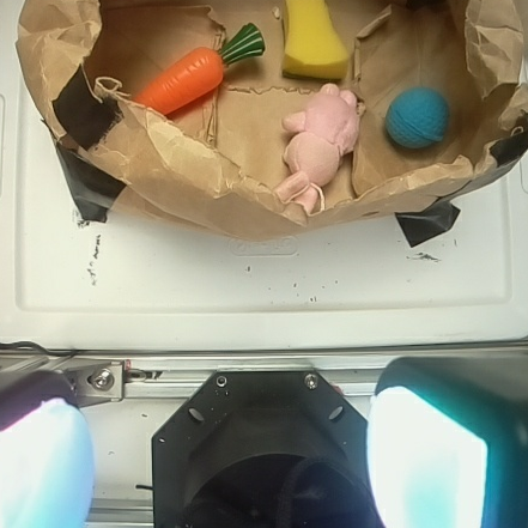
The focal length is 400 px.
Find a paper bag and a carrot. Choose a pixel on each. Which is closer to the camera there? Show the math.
Paper bag: at (71, 25), depth ≈ 19.2 cm
Carrot: at (196, 73), depth ≈ 26.6 cm
Depths: 19.2 < 26.6
Answer: paper bag
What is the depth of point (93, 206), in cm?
27.9
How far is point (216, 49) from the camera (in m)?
0.290
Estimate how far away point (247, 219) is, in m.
0.177
